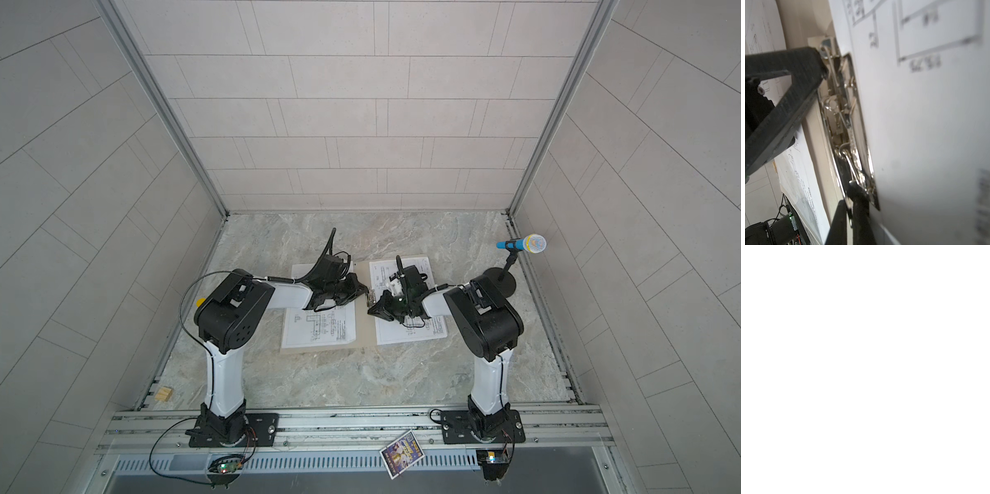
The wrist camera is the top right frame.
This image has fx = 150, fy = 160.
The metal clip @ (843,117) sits 5 centimeters from the gripper's fingertips.
